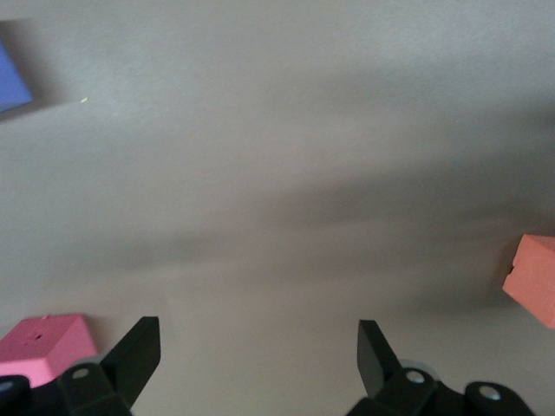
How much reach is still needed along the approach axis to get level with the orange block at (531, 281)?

Around 13.8 centimetres.

